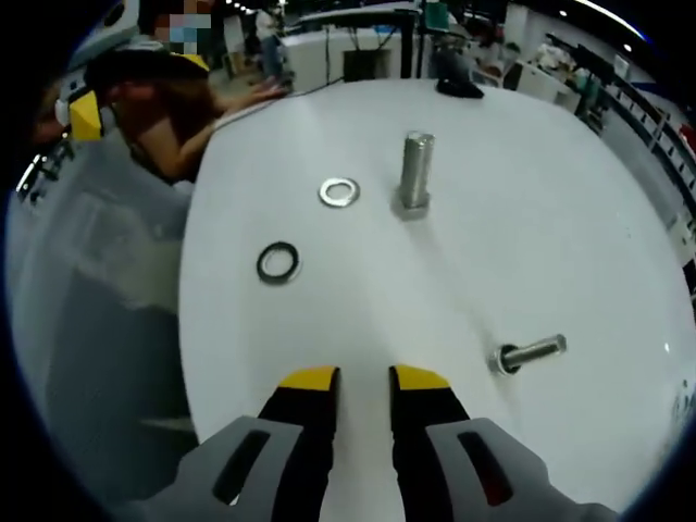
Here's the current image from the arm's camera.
[request] the depth at the small washer at (x=334, y=182) in inches? Roughly is fine.
[reply] around 8 inches
[request] Quick one: is the small washer at (x=334, y=182) under 3 inches wide?
[reply] yes
